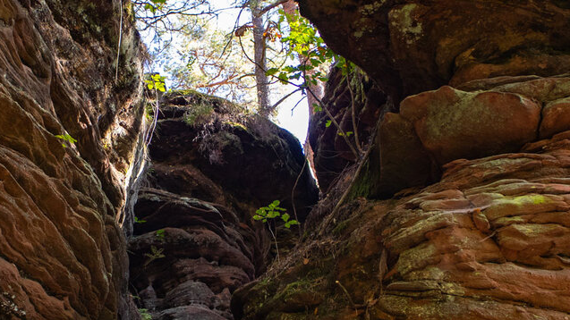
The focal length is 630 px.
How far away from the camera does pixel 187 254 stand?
1690cm

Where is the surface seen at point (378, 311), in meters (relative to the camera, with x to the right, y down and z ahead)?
(1.01, 1.71, 7.45)

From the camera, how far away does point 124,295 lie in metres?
11.7

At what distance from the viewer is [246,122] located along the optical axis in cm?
1981

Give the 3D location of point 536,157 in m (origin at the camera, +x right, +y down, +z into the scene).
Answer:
(3.07, -0.03, 8.70)

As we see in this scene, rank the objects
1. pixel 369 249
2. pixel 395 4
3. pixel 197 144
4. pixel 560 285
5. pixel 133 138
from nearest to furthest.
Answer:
pixel 560 285, pixel 369 249, pixel 395 4, pixel 133 138, pixel 197 144

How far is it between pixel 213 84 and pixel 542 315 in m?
15.7

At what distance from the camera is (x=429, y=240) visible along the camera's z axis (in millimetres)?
7655

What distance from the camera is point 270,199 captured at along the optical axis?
20181mm

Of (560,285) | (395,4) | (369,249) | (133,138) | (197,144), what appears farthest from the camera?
(197,144)

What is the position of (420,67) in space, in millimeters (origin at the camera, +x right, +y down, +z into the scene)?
(2217, -1580, 11429)

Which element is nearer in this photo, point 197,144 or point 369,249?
point 369,249

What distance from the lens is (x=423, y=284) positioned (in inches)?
288

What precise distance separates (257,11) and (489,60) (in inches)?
162

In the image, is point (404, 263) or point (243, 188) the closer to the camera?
point (404, 263)

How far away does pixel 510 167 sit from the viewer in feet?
28.4

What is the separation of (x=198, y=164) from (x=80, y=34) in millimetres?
8966

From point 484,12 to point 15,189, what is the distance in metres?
7.81

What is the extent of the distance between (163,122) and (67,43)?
8841mm

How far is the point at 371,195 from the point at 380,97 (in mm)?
5242

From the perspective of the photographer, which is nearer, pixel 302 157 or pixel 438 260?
pixel 438 260

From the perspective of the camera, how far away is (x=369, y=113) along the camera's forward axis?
1607 cm

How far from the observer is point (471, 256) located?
289 inches
